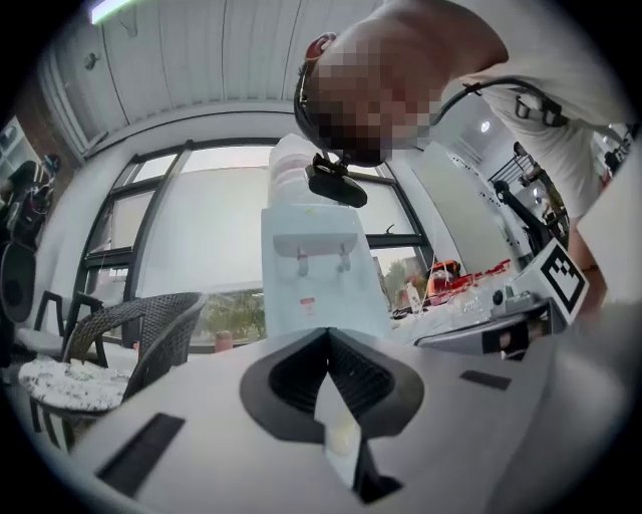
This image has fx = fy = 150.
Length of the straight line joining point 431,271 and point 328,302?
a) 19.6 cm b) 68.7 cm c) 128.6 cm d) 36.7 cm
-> c) 128.6 cm
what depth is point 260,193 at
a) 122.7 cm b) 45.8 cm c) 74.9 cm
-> a) 122.7 cm
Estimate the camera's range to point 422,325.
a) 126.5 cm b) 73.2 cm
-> b) 73.2 cm
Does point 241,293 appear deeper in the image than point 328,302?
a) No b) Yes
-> b) Yes
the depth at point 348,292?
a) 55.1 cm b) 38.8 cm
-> b) 38.8 cm
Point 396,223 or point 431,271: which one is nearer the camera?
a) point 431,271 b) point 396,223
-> a) point 431,271
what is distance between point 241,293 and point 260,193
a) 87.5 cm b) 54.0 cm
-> a) 87.5 cm
